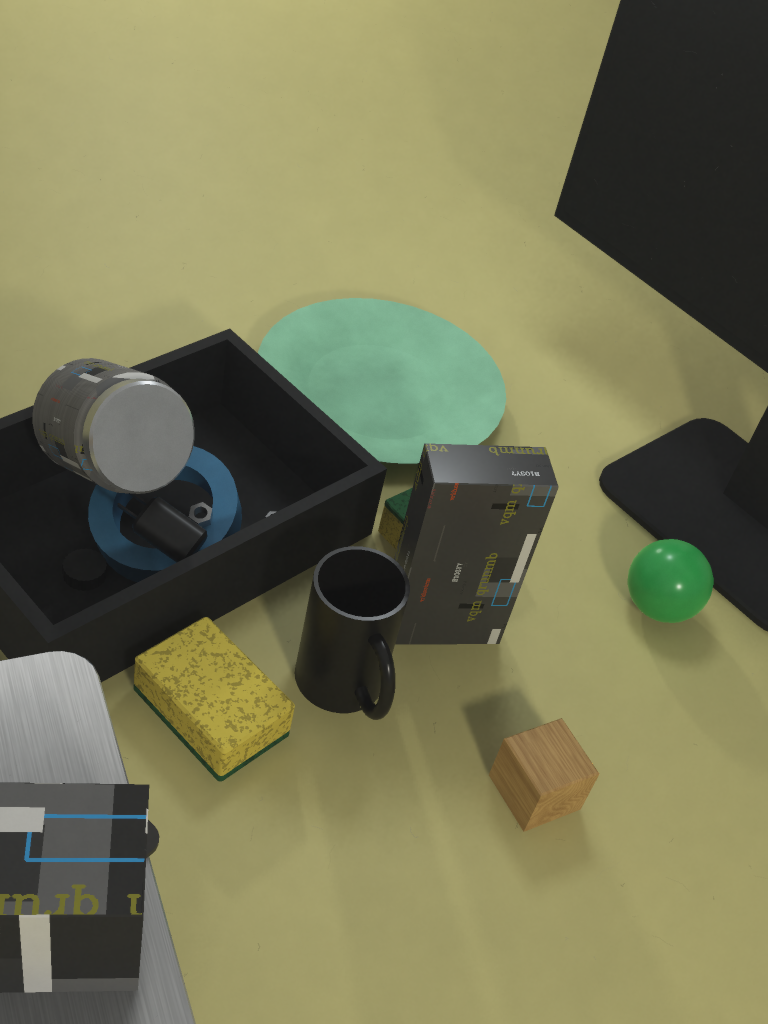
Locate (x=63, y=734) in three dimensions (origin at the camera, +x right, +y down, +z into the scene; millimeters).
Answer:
(-175, 121, 692)

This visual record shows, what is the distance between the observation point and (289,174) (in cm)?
139.7

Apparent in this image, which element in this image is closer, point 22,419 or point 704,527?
point 22,419

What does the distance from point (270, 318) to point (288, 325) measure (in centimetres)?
4.2

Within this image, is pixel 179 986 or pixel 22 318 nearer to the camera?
pixel 179 986

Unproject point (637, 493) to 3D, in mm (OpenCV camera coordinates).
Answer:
(222, -16, 1113)

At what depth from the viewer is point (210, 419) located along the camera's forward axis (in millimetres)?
1096

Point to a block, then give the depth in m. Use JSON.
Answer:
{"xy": [543, 774], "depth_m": 0.844}

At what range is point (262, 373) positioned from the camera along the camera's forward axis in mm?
1043

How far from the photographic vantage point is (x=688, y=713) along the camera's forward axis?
0.964 m

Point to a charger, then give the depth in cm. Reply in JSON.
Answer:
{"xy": [167, 528], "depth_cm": 90.9}

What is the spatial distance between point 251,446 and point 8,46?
2.345 ft

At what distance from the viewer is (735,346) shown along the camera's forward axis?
105.0 centimetres

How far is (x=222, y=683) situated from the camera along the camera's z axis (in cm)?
86.5

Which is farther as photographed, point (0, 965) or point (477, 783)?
point (477, 783)

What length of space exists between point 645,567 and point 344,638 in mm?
273

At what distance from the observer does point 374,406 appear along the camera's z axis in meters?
1.143

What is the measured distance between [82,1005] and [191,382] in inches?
22.90

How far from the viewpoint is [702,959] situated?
2.701 ft
